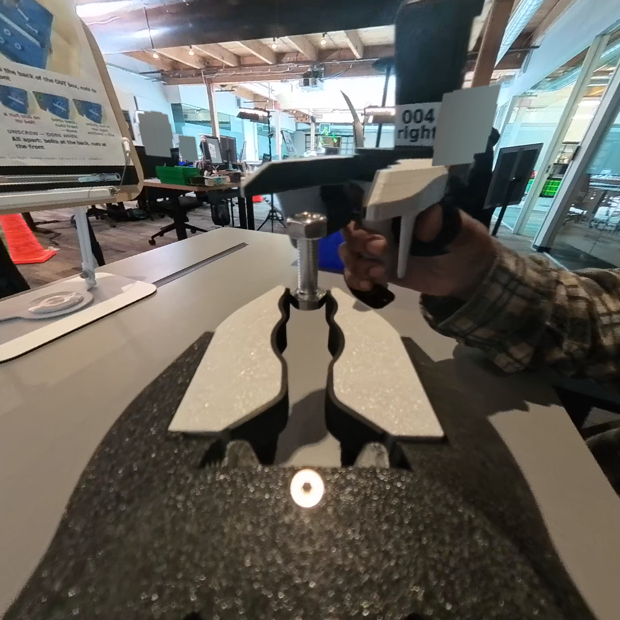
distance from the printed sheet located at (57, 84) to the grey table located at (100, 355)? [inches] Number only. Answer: 13.3
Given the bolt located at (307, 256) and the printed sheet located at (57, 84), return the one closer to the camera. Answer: bolt
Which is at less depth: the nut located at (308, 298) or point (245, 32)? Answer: nut located at (308, 298)
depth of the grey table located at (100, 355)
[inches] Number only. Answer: 11.9
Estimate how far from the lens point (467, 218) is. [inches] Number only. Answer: 7.5
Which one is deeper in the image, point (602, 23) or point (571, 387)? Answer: point (602, 23)
